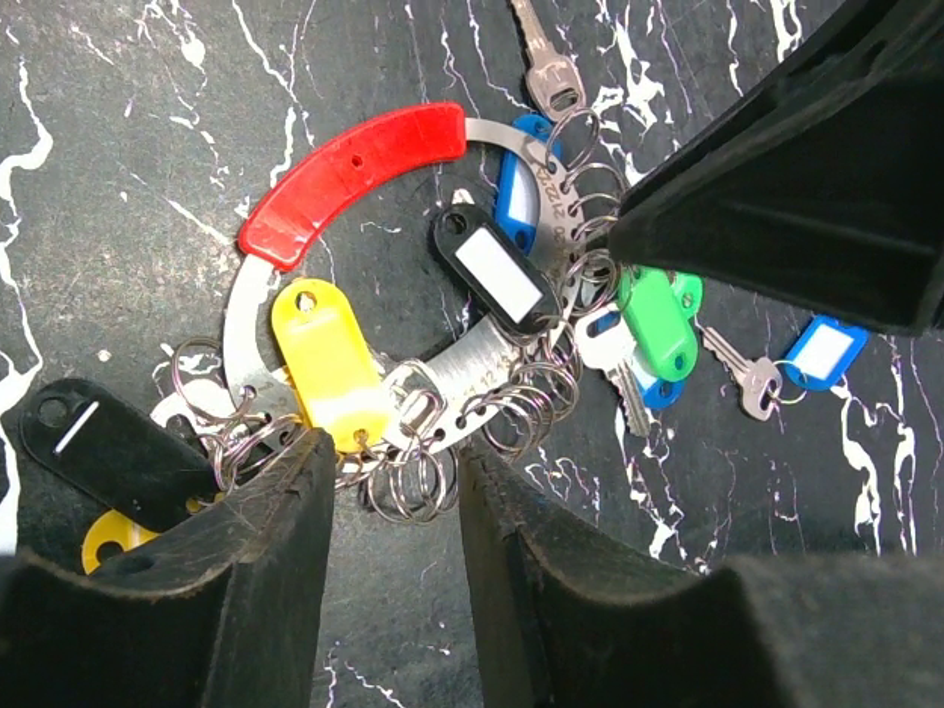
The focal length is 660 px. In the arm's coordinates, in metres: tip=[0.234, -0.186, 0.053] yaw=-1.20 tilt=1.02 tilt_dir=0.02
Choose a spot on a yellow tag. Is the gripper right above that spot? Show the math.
Yellow tag: pixel (346, 406)
Going straight down, the gripper lands at: (327, 437)
Error right in the image ≈ 0.001 m
Error up in the image ≈ 0.009 m
Image right, in the arm's axes = (cos(yaw), sin(yaw)) = (cos(-1.20), sin(-1.20)) = (0.362, -0.932)
Image up, in the arm's axes = (-sin(yaw), cos(yaw)) = (0.932, 0.362)
Move = error right × image right + error up × image up = 0.001 × (0.362, -0.932) + 0.009 × (0.932, 0.362) = (0.009, 0.002) m
Target = tip + move = (0.234, -0.186) + (0.009, 0.002) = (0.243, -0.184) m
Length of the move = √(0.009² + 0.002²) = 0.009 m
Lined up (within 0.02 m)? 0.009 < 0.02, so yes
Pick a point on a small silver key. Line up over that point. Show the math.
Small silver key: pixel (755, 373)
Going straight down, the gripper lands at: (327, 437)
Error right in the image ≈ 0.188 m
Error up in the image ≈ 0.021 m
Image right, in the arm's axes = (cos(yaw), sin(yaw)) = (cos(-1.20), sin(-1.20)) = (0.362, -0.932)
Image up, in the arm's axes = (-sin(yaw), cos(yaw)) = (0.932, 0.362)
Move = error right × image right + error up × image up = 0.188 × (0.362, -0.932) + 0.021 × (0.932, 0.362) = (0.088, -0.168) m
Target = tip + move = (0.234, -0.186) + (0.088, -0.168) = (0.322, -0.354) m
Length of the move = √(0.088² + (-0.168)²) = 0.190 m
Lined up before the move (within 0.02 m)? 0.190 ≥ 0.02, so no
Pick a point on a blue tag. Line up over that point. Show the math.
Blue tag: pixel (831, 343)
Going straight down, the gripper lands at: (327, 437)
Error right in the image ≈ 0.229 m
Error up in the image ≈ 0.035 m
Image right, in the arm's axes = (cos(yaw), sin(yaw)) = (cos(-1.20), sin(-1.20)) = (0.362, -0.932)
Image up, in the arm's axes = (-sin(yaw), cos(yaw)) = (0.932, 0.362)
Move = error right × image right + error up × image up = 0.229 × (0.362, -0.932) + 0.035 × (0.932, 0.362) = (0.116, -0.201) m
Target = tip + move = (0.234, -0.186) + (0.116, -0.201) = (0.350, -0.387) m
Length of the move = √(0.116² + (-0.201)²) = 0.232 m
Lined up before the move (within 0.02 m)? 0.232 ≥ 0.02, so no
